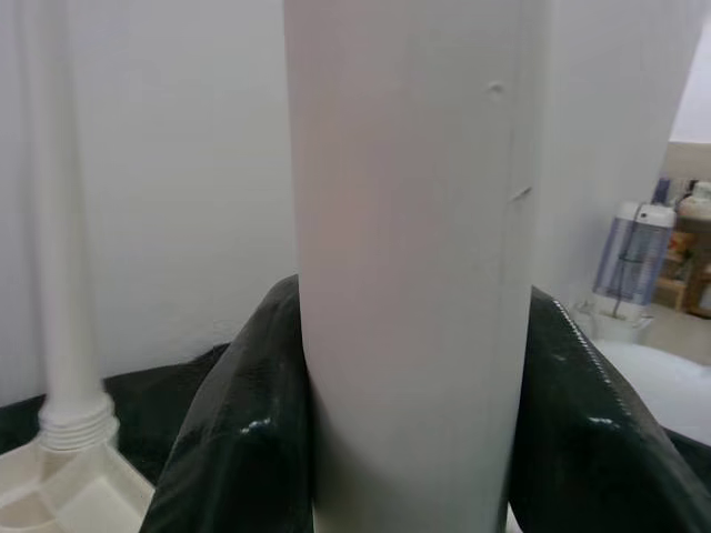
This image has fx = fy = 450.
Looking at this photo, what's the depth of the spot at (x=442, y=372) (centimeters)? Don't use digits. six centimetres
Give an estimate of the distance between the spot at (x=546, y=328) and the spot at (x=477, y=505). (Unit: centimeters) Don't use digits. three centimetres
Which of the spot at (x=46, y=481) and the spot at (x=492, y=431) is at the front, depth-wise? the spot at (x=492, y=431)
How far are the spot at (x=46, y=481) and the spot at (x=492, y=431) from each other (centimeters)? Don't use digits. forty-three centimetres
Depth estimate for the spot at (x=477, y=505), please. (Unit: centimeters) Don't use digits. six centimetres
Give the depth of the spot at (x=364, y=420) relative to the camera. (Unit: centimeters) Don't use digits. six centimetres
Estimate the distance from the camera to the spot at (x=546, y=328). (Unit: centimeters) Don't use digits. seven centimetres
